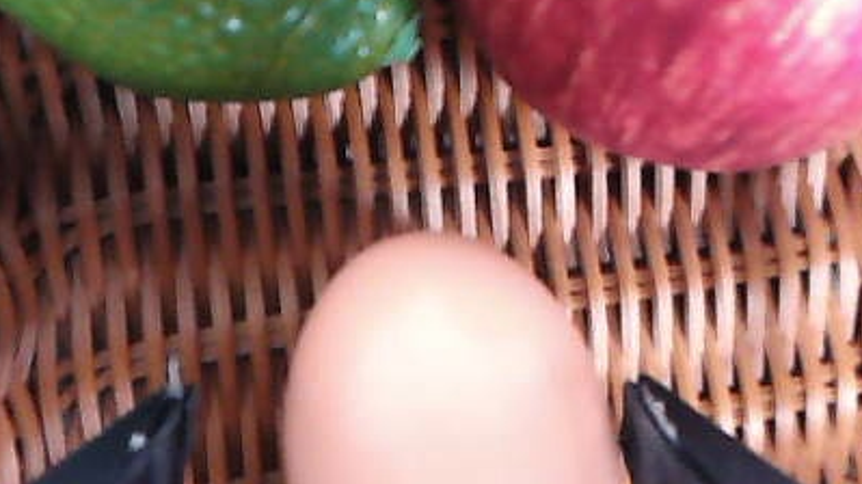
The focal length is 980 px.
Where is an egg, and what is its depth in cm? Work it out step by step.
Location: (446, 418)
Endpoints: (284, 463), (621, 463)
Span in pixels = 621 − 284 = 337 px
Physical span ≈ 4.2 cm
Depth = focal length × physical span ÷ span in pixels = 980 × 4.2 ÷ 337 = 12.2 cm
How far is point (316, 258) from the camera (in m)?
0.153
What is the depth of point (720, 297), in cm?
15.7
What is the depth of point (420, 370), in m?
0.116
